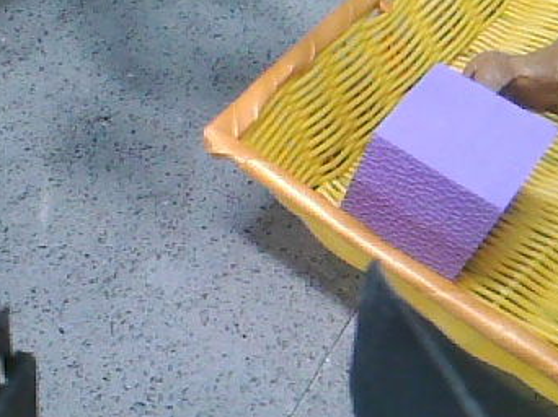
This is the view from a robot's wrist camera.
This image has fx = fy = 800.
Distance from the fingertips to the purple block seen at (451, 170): 9.3 in.
